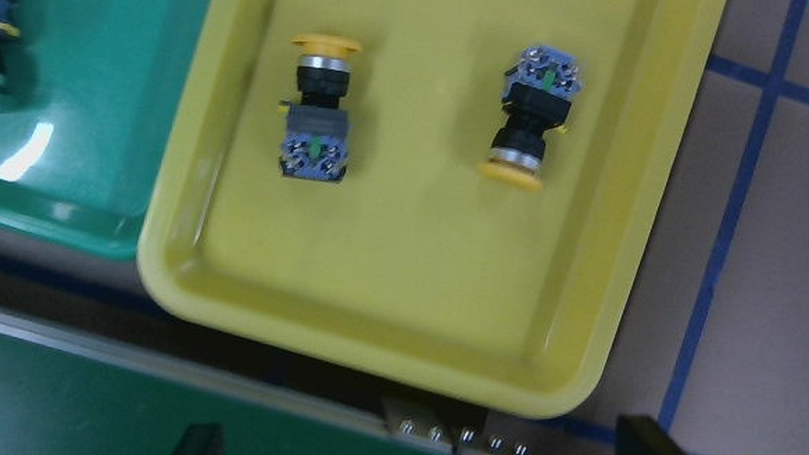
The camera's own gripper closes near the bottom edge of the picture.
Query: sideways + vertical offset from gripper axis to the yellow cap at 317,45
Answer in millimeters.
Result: 39 mm left, 119 mm up
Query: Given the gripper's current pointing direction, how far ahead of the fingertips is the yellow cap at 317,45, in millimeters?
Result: 196 mm
